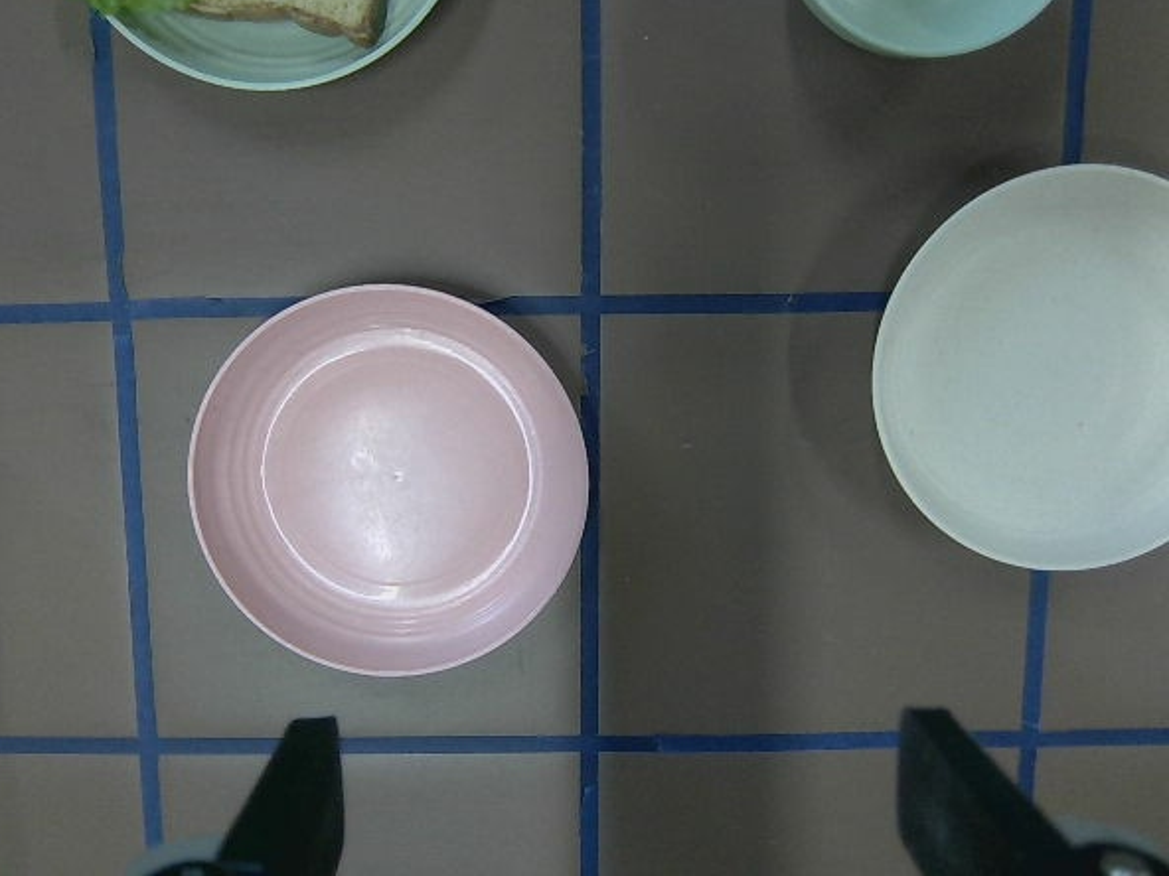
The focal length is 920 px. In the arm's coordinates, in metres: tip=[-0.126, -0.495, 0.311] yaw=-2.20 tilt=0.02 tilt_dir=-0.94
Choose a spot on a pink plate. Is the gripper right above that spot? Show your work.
Pink plate: at (389, 486)
Going straight down, the gripper lands at: (567, 459)
Gap right in the image ~ -0.094 m
Gap up in the image ~ -0.013 m
Image right, in the arm's axes = (cos(yaw), sin(yaw)) = (cos(-2.20), sin(-2.20)) = (-0.589, -0.808)
Image up, in the arm's axes = (-sin(yaw), cos(yaw)) = (0.808, -0.589)
Move = gap right * image right + gap up * image up = -0.094 * (-0.589, -0.808) + (-0.013) * (0.808, -0.589) = (0.045, 0.084) m
New position = tip + move = (-0.126, -0.495) + (0.045, 0.084) = (-0.081, -0.411) m
Distance to move = sqrt(0.045**2 + 0.084**2) = 0.095 m
Lined up (within 0.02 m)? 0.095 >= 0.02, so no
